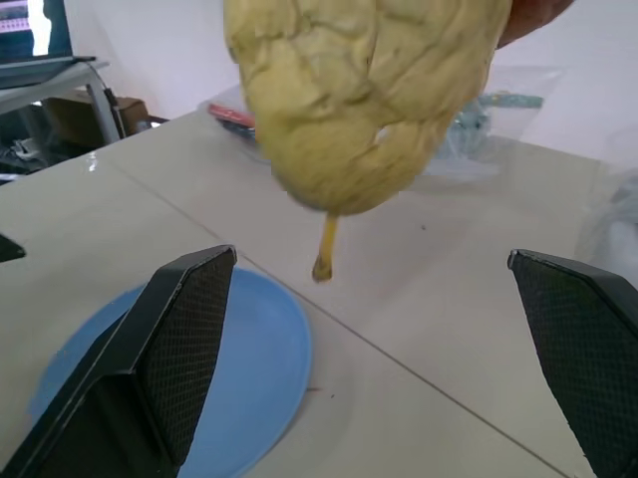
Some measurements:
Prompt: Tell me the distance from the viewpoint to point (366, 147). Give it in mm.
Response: 89 mm

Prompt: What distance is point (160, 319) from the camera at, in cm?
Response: 6.4 cm

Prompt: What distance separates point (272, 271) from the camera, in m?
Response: 0.387 m

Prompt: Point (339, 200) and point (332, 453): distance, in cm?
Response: 21.1 cm

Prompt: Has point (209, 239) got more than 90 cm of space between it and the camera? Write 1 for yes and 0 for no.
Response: 0

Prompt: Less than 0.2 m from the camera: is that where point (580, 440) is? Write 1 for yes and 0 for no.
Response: 1

